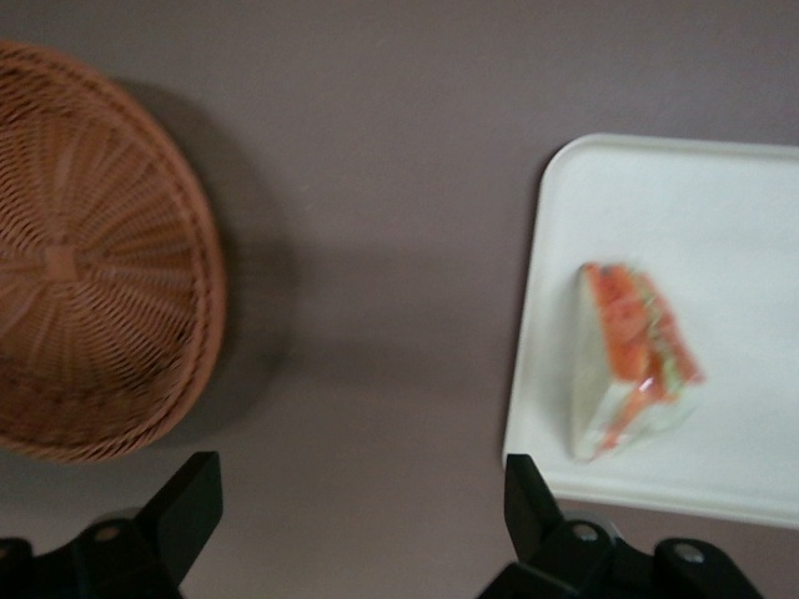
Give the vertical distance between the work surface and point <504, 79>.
0.000 m
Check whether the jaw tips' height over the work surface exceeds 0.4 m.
no
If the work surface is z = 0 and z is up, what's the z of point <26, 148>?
0.016 m
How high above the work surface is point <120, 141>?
0.017 m
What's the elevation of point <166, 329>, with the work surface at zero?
0.016 m
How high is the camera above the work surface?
0.353 m
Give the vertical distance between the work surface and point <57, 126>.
0.016 m
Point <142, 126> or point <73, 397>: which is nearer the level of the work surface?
point <73, 397>
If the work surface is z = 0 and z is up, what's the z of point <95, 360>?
0.015 m
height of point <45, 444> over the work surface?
0.049 m
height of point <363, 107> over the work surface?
0.000 m
